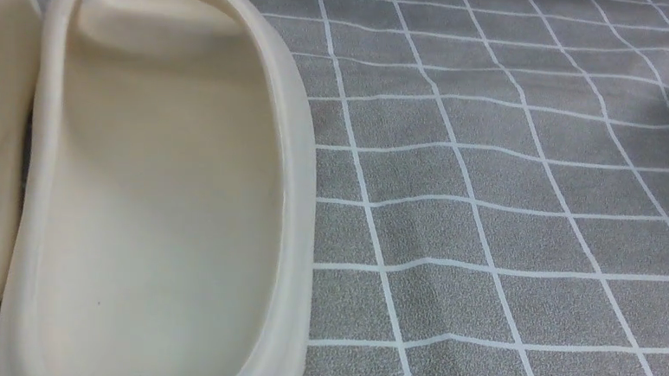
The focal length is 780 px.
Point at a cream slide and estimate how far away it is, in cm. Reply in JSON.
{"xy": [164, 240], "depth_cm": 26.9}
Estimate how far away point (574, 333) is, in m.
0.296
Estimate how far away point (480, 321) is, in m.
0.292
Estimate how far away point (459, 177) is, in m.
0.352
